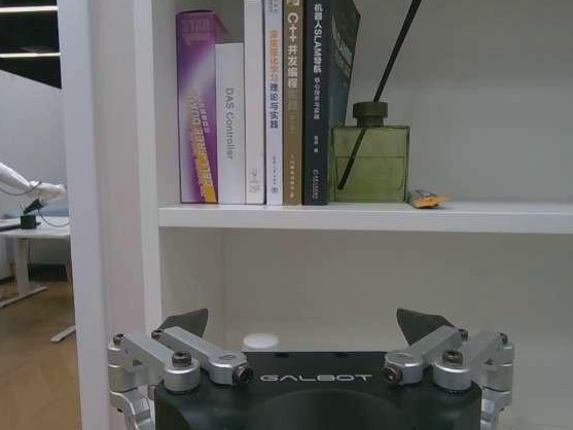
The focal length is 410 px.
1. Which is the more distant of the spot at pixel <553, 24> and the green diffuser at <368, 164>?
The spot at pixel <553, 24> is more distant.
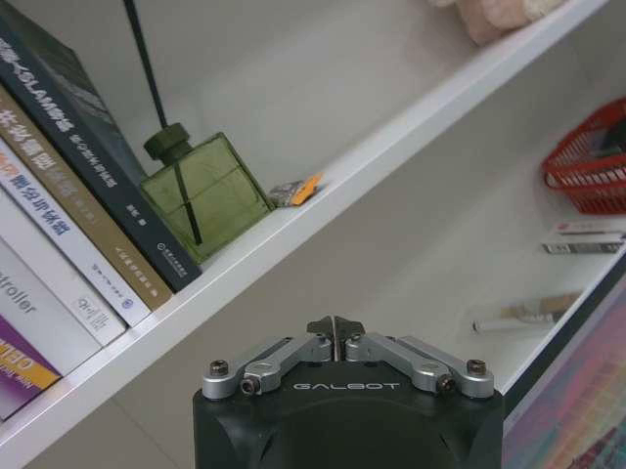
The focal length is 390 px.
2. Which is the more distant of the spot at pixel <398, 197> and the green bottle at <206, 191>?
The spot at pixel <398, 197> is more distant.
